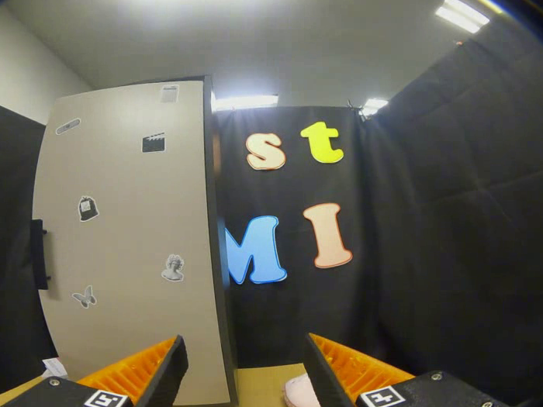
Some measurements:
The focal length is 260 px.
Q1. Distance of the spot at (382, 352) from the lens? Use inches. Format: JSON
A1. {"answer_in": 30}

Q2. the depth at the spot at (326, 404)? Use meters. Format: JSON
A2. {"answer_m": 0.08}

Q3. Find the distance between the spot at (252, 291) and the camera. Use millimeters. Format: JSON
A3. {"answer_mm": 867}

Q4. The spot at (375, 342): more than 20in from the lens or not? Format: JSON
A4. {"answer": true}

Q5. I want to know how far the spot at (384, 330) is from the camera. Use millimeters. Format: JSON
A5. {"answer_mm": 778}

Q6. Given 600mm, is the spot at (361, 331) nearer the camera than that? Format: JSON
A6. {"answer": false}

